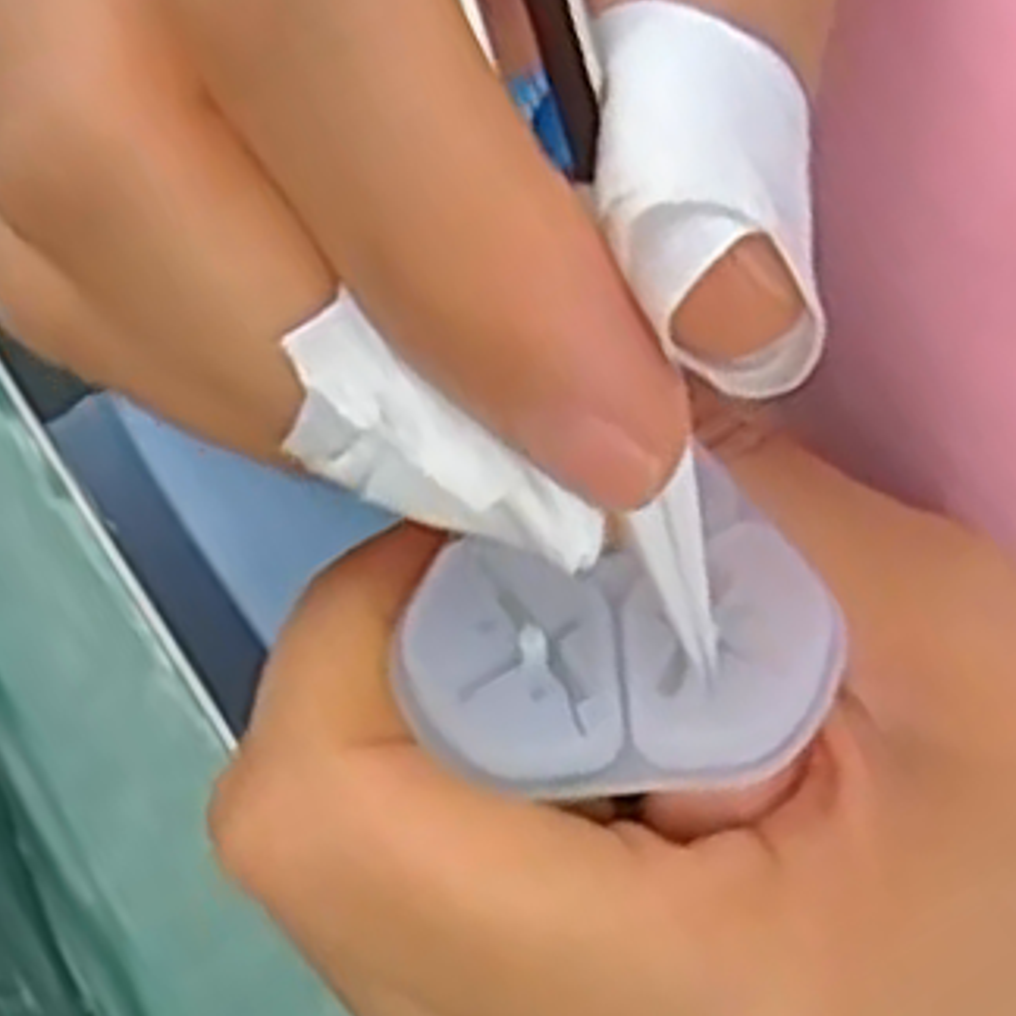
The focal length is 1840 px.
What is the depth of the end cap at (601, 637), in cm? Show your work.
Opposite edges: (394, 634), (844, 634)
Actual size ≈ 3.8 cm
Size in the image = 844 - 394 = 450 px
Distance from the camera = focal length * actual size / size in the image = 1840 * 3.8 / 450 = 15.5 cm
